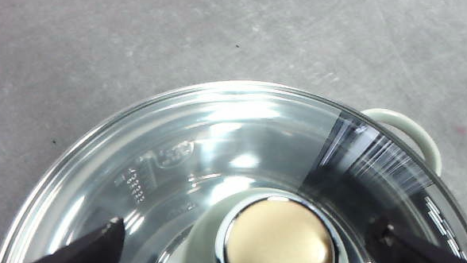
(1) What's the hand-relative offset to the handle?
Solution: 10.1cm right / 0.7cm up / 14.0cm forward
(2) Tell me the sideways offset of the lid located at column 222, row 156 relative to the end effector.
Solution: 1.7cm left
(3) How much further along its pointing direction must the tool tip go to reach the level of the lid located at column 222, row 156?
Solution: 11.2cm
